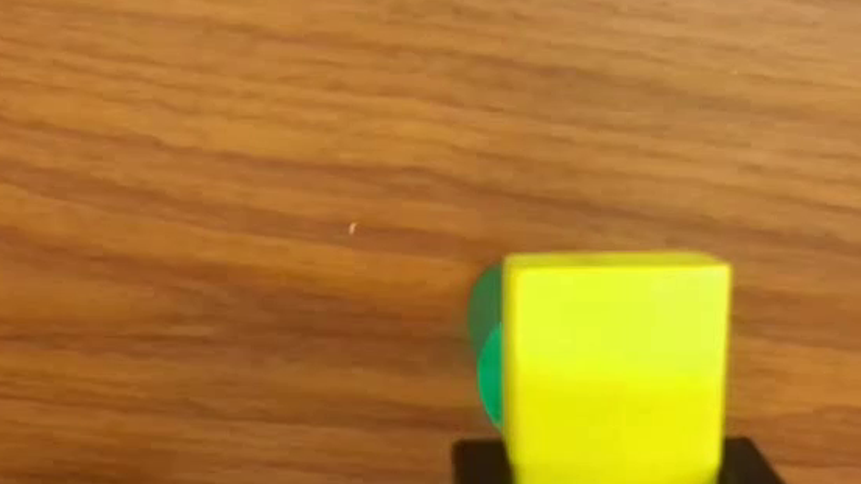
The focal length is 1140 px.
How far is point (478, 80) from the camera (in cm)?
26.0
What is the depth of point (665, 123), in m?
0.262
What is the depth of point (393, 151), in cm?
26.4
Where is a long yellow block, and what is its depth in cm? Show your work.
Pixel: (617, 374)
Opposite edges: (511, 463), (718, 472)
Size in pixels = √((718 − 511)² + (472 − 463)²) = 207 px
Actual size ≈ 2.9 cm
Distance from the camera = focal length × actual size / size in pixels = 1140 × 2.9 / 207 = 16.0 cm
